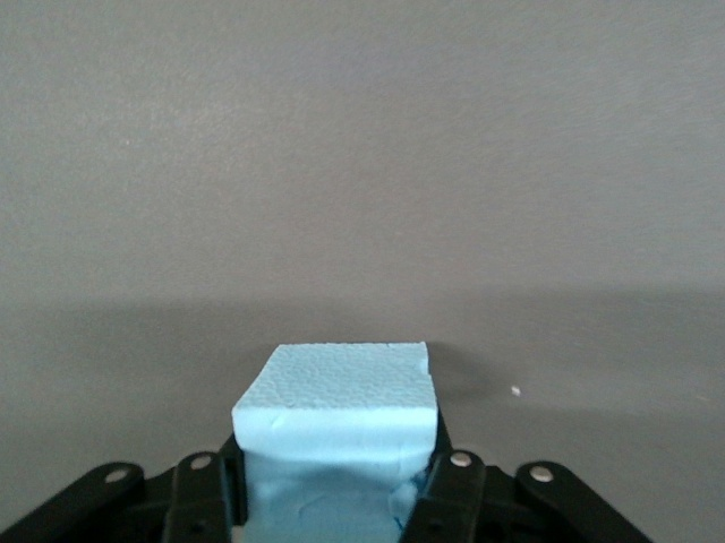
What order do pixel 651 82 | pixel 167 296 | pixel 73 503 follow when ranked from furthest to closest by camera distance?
1. pixel 167 296
2. pixel 651 82
3. pixel 73 503

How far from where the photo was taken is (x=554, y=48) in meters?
0.163

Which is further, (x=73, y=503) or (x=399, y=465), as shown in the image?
(x=399, y=465)

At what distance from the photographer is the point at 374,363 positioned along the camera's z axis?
0.162 m

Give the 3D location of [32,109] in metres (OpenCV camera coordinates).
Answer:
(-0.139, -0.069, 0.182)

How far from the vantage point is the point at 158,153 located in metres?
0.180

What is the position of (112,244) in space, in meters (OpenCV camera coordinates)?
(-0.109, -0.012, 0.187)

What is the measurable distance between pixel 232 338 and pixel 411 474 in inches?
3.90

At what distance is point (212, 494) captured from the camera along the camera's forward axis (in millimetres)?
98

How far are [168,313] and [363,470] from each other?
113 millimetres

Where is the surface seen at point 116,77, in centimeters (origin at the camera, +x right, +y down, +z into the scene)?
(-10.2, -8.0, 17.7)

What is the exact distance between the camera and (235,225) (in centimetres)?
18.2

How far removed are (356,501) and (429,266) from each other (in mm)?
91

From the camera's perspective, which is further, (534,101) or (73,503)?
(534,101)

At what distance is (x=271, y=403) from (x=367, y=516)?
4.4 centimetres

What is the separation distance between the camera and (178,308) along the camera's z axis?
0.620ft

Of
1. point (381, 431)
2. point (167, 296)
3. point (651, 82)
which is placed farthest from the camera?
point (167, 296)

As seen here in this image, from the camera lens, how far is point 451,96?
168mm

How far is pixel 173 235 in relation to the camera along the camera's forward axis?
7.27 inches

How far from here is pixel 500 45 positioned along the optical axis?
6.47 inches

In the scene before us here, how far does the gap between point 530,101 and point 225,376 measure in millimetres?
168

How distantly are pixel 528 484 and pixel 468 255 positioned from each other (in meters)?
0.093
